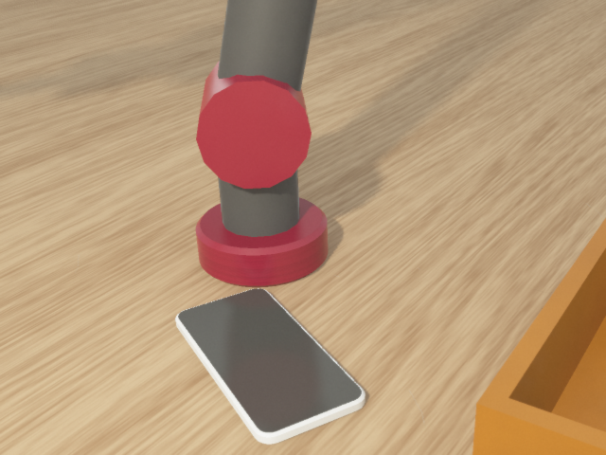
Which is at less depth: the spot at (539, 390) or the phone seen at (268, 365)? -> Of the two, the spot at (539, 390) and the phone seen at (268, 365), the one nearest the camera is the spot at (539, 390).
How far away from the viewer does the spot at (582, 343) sit? -> The picture puts the spot at (582, 343) at a depth of 48.6 cm.
Depth to the spot at (281, 315), please. -> The spot at (281, 315) has a depth from the camera of 54.6 cm.
